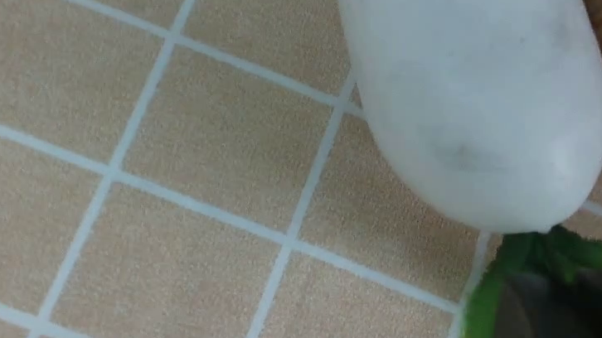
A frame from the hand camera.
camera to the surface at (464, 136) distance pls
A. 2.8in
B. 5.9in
B
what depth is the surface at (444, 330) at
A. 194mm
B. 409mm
A
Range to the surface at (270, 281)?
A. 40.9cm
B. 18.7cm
B
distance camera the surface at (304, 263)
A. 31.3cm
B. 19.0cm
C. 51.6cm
B
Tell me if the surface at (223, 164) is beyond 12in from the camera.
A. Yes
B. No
B
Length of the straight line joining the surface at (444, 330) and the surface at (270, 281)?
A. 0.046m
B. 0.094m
A
